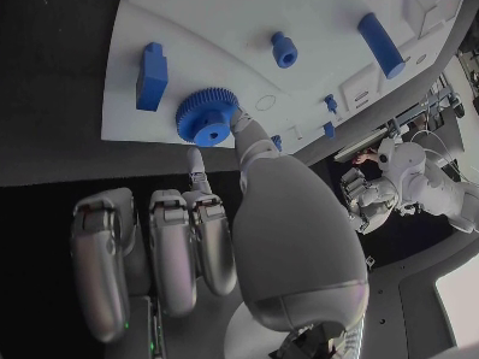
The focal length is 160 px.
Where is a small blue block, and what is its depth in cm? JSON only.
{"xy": [153, 74], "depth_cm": 6.6}
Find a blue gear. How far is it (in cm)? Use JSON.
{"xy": [206, 116], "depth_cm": 12.8}
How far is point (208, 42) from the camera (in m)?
0.084
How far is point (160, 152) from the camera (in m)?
0.186
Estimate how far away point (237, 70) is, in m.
0.112
